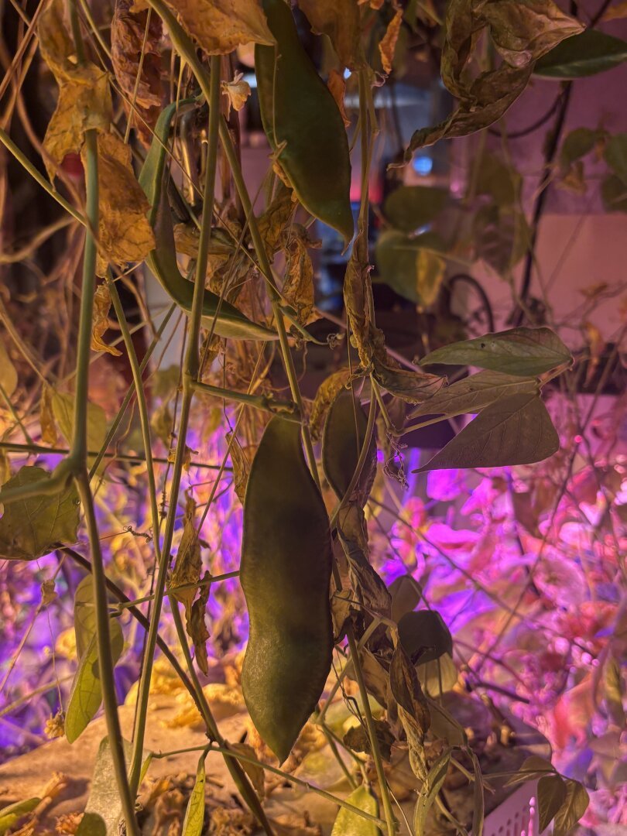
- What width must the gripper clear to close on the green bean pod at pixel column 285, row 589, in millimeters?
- ~28 mm.
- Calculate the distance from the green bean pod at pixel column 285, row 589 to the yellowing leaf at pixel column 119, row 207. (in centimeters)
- ~13.2 cm.
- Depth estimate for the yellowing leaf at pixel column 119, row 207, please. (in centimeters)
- ~34.2 cm.
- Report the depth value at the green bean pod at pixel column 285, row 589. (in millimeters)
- ~361 mm.
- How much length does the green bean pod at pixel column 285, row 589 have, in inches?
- ~4.3 in.
